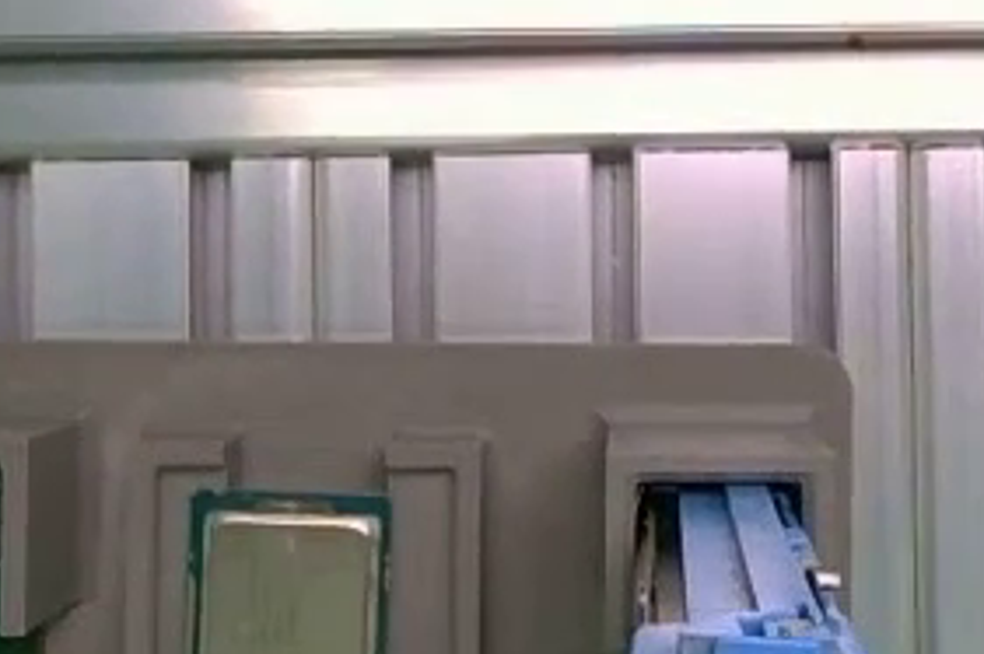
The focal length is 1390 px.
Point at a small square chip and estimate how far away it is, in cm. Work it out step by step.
Pixel: (288, 564)
Edge pixels: (192, 591), (385, 596)
Apparent size = sqrt((385 - 192)**2 + (596 - 591)**2) = 193 px
Physical size ~ 3.5 cm
Depth = focal length * physical size / apparent size = 1390 * 3.5 / 193 = 25.2 cm
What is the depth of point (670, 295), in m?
0.274
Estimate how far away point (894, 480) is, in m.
0.275
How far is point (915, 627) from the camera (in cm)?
27.4
